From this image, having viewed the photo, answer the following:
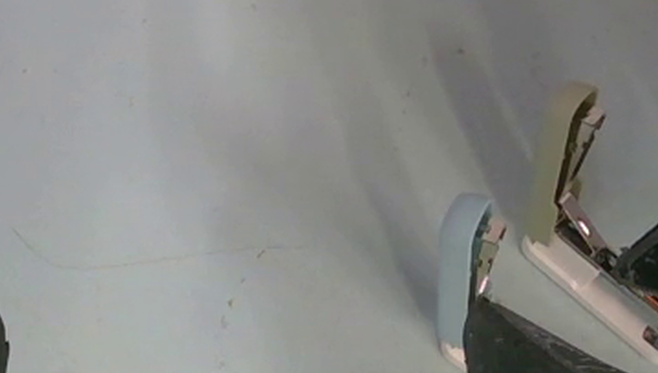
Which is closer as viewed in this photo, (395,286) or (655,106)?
(395,286)

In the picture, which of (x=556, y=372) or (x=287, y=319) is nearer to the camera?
(x=556, y=372)

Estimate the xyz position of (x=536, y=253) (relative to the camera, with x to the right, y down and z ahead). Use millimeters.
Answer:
(120, 40, 474)

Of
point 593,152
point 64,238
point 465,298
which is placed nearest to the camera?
point 465,298

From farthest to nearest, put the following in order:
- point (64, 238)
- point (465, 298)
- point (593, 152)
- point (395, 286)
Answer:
point (593, 152) > point (395, 286) > point (64, 238) > point (465, 298)

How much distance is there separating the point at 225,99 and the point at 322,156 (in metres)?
0.071

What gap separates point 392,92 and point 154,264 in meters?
0.197

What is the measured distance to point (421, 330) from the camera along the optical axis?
44.1cm

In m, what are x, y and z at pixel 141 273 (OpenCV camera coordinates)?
(-0.103, 0.048, 0.422)

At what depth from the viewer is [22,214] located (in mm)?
425

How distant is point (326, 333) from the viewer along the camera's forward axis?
0.428 meters

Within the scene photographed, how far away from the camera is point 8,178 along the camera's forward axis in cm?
43.4

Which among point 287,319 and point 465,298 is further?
point 287,319

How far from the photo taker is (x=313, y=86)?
0.513 metres

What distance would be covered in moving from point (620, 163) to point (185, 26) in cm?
29.8

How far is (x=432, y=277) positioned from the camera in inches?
18.10

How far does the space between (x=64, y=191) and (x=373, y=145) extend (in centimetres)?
19.1

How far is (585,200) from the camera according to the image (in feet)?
1.677

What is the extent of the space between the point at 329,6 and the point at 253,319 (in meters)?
0.238

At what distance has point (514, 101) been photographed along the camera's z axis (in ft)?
1.779

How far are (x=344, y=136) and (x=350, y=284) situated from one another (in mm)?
101

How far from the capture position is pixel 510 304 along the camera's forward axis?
0.462 metres

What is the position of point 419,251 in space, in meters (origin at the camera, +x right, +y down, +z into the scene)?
(0.051, 0.038, 0.467)
